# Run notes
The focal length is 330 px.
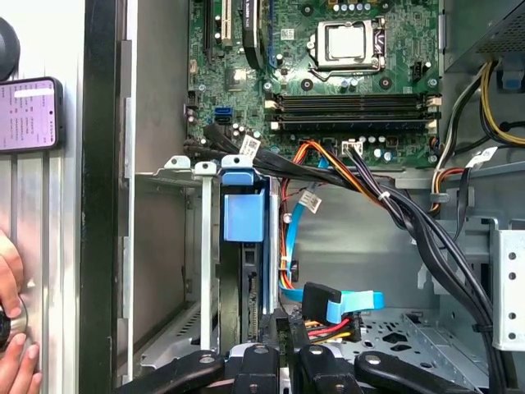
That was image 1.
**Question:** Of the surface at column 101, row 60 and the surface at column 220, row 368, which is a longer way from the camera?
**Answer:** The surface at column 101, row 60 is farther.

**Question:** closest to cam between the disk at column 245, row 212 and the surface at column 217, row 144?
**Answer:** the disk at column 245, row 212

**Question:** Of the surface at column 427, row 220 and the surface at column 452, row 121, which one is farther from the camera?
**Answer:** That would be the surface at column 452, row 121.

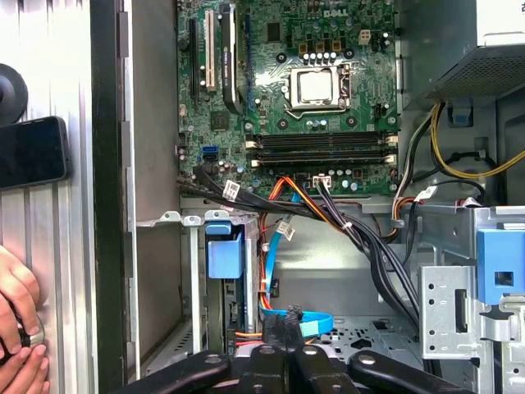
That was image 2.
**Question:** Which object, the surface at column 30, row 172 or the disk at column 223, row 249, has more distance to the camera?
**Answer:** The surface at column 30, row 172 lies farther out.

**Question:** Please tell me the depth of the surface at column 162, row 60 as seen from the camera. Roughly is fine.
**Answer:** The depth is 13 inches.

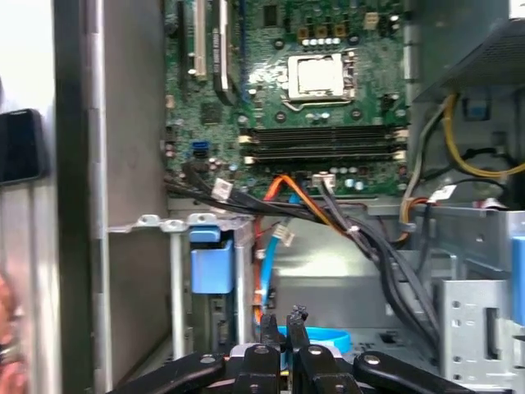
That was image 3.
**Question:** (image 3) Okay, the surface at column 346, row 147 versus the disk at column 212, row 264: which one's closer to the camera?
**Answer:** The disk at column 212, row 264 sits closer.

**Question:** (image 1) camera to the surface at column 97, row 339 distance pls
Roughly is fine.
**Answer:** Somewhere near 7 inches.

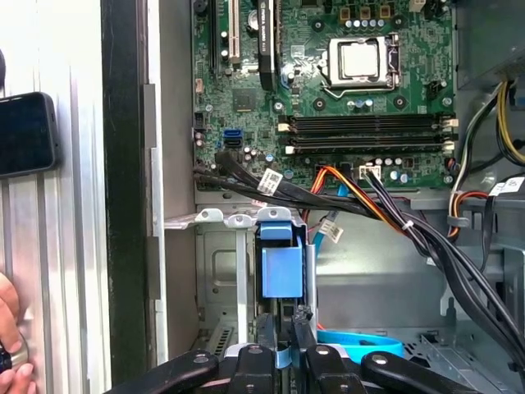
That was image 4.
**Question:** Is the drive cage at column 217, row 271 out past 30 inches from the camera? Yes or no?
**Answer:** No

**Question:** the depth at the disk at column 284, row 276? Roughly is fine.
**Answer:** 7 inches.

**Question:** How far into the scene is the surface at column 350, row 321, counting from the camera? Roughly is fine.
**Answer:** Around 13 inches.

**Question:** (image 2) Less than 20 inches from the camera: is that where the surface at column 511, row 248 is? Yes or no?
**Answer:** Yes

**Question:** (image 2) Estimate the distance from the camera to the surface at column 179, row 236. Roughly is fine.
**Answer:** Roughly 15 inches.

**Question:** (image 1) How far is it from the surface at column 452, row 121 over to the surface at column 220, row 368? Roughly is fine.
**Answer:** I'd say 12 inches.

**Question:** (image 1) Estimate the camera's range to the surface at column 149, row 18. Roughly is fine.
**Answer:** 9 inches.

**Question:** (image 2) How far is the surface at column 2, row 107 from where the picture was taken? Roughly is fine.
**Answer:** Around 16 inches.

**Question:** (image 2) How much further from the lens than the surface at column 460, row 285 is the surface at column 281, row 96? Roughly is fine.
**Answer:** The surface at column 281, row 96 sits 6 inches further back.

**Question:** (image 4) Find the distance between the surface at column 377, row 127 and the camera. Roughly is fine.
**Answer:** That's 12 inches.

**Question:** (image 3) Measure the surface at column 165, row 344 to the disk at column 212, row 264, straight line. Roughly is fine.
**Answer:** Straight line: 6 inches.

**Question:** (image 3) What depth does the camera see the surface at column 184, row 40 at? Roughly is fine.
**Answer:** Approximately 13 inches.

